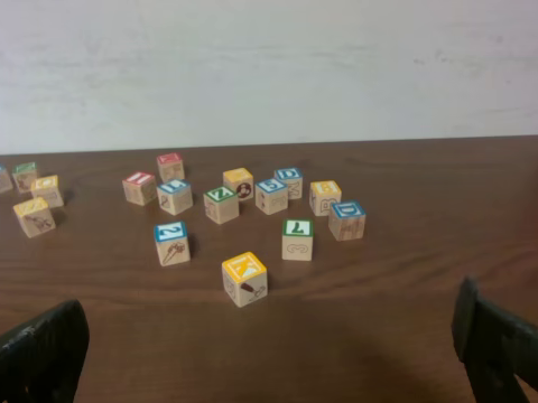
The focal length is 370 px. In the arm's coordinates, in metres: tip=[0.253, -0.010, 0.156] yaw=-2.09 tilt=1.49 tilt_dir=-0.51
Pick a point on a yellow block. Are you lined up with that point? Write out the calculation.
Yellow block: at (246, 278)
Where the gripper would land, going straight down: below the image
Error right in the image ~ -0.023 m
Error up in the image ~ 0.165 m
Image right, in the arm's axes = (cos(yaw), sin(yaw)) = (cos(-2.09), sin(-2.09)) = (-0.496, -0.868)
Image up, in the arm's axes = (-sin(yaw), cos(yaw)) = (0.868, -0.496)
Move = error right * image right + error up * image up = -0.023 * (-0.496, -0.868) + 0.165 * (0.868, -0.496) = (0.155, -0.062) m
Target = tip + move = (0.253, -0.010) + (0.155, -0.062) = (0.408, -0.072) m
Length of the move = sqrt(0.155**2 + (-0.062)**2) = 0.167 m
Lined up (within 0.02 m)? 0.167 >= 0.02, so no
